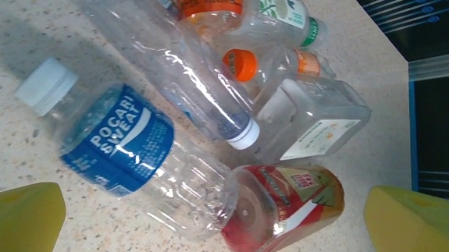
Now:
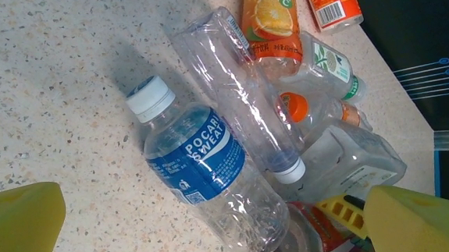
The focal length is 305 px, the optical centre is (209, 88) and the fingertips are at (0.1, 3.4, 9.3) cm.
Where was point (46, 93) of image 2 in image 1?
out of view
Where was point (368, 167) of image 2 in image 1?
[326, 120]
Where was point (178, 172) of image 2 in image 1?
[90, 168]
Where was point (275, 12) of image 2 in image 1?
out of view
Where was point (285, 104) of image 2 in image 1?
[229, 64]
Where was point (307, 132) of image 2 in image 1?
[259, 90]
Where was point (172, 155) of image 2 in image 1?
[78, 150]
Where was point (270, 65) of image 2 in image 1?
[206, 22]
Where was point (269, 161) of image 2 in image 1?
[219, 129]
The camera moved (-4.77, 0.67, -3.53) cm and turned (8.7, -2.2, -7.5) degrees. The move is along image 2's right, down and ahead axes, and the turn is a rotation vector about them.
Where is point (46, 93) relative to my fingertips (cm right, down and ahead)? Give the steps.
Same point in image 1: out of view, so can't triangulate
Estimated depth ≈ 20.3 cm
Right of the camera = (x - centre x) · depth / focal length = (46 - 209) · 20.3 / 305 = -10.8 cm
Down from the camera = (y - centre y) · depth / focal length = (93 - 88) · 20.3 / 305 = 0.3 cm
From the fingertips = (right, down, depth) - fingertips = (-10.8, 0.3, 20.3) - (0.1, 3.4, 9.3) = (-10.9, -3.1, 11.0) cm
If I closed now, would that point be between the fingertips? no
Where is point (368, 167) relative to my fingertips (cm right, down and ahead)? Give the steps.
Same point in image 1: (326, 120)
Lens distortion: small
Without the rotation = (326, 120) rotated by (-8.7, 2.2, 7.5) degrees = (335, 185)
Disparity in x = 335 - 368 = -33 px
Pixels from centre = 335 - 209 = 126 px
Depth = (focal length · move right - pixels from centre · move ahead) / disparity = (305 · (-4.77) - 126 · (-3.53)) / (-33) = (-1454.85 - (-444.78)) / (-33) = -1010.07 / (-33) = 30.6 cm
Right of the camera ≈ 16.2 cm
Down from the camera ≈ 8.0 cm
From the fingertips = (right, down, depth) - fingertips = (16.2, 8.0, 30.6) - (0.1, 3.4, 9.3) = (16.1, 4.6, 21.3) cm
If I closed now, would that point be between the fingertips? no
